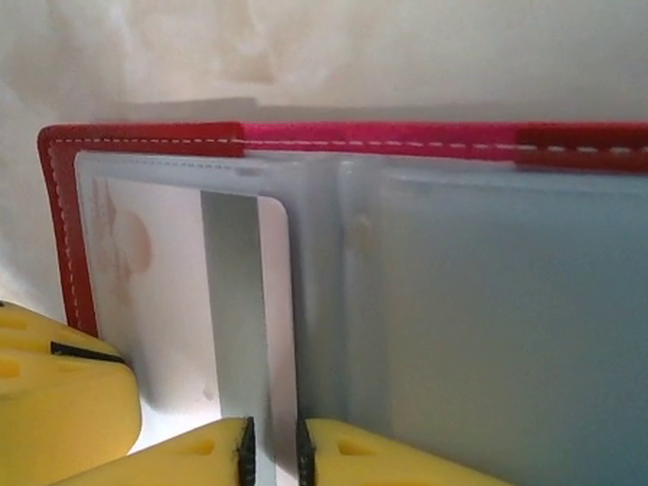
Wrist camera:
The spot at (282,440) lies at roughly 9.9 centimeters from the camera.
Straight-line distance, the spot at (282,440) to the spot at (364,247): 4.0 centimeters.
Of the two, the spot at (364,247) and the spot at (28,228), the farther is the spot at (28,228).
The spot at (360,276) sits 8.3 centimeters from the camera.
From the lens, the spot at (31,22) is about 12.1 centimeters away.
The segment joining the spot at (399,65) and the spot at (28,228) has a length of 11.6 centimeters.
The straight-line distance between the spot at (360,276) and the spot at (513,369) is 2.4 centimeters.
